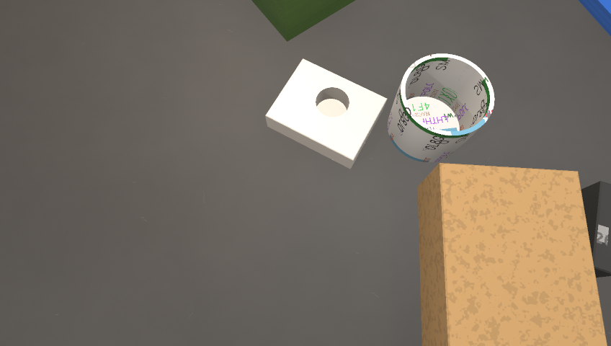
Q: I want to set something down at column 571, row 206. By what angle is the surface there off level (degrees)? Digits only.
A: 0
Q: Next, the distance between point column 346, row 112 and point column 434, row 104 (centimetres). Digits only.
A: 6.9
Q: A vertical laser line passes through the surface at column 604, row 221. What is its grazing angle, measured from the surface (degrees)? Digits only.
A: 90
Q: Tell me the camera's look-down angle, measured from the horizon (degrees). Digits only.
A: 71
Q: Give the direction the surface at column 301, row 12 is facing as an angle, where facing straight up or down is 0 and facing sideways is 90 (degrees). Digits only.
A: 90
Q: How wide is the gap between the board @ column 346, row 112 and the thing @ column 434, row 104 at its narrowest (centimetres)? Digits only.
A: 0.5
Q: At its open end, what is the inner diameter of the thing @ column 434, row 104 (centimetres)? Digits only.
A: 5.1
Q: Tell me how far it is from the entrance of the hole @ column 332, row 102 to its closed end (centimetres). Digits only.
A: 1.6
